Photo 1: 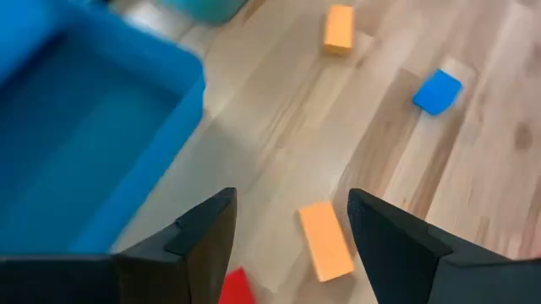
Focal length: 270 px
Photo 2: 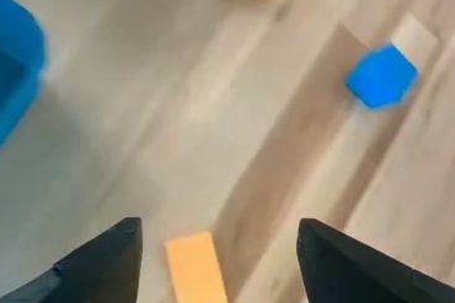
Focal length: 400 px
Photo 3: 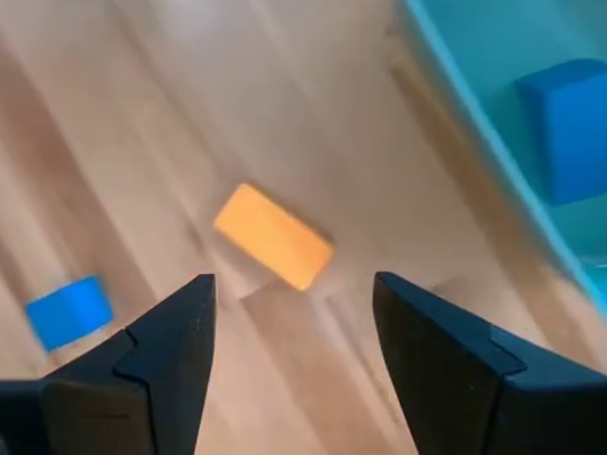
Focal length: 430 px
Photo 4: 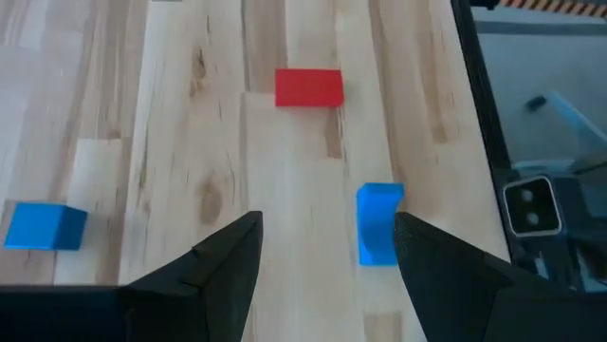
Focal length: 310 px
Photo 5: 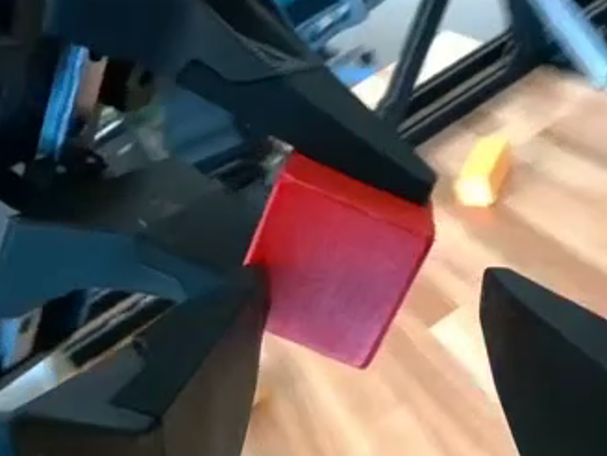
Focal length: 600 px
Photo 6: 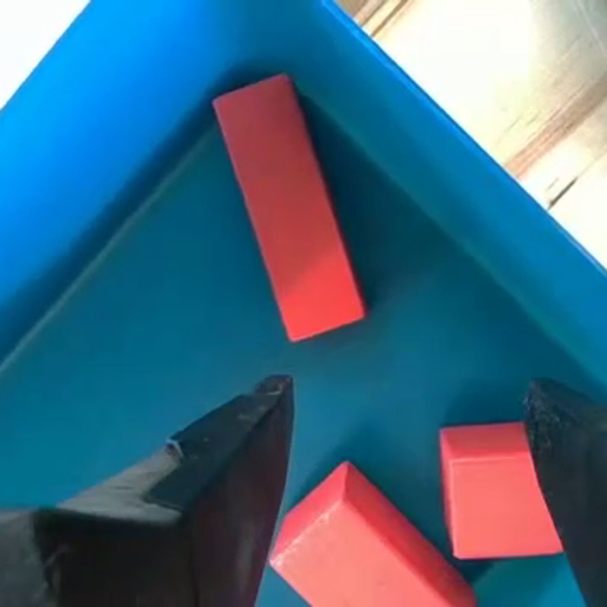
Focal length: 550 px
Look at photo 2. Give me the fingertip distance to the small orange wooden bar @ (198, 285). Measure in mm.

My estimate: 151 mm.

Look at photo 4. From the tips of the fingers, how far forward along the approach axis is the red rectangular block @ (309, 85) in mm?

Something like 184 mm.

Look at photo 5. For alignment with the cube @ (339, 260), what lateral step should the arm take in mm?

8 mm to the left, roughly.

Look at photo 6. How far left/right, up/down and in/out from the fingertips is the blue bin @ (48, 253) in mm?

About 106 mm to the left, 16 mm up and 61 mm forward.

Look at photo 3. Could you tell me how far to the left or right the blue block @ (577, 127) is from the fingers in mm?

Just about 135 mm to the right.

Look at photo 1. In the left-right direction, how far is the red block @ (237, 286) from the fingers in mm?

Should be 39 mm to the left.

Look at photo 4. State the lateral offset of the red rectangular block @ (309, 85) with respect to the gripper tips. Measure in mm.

Close to 8 mm to the left.

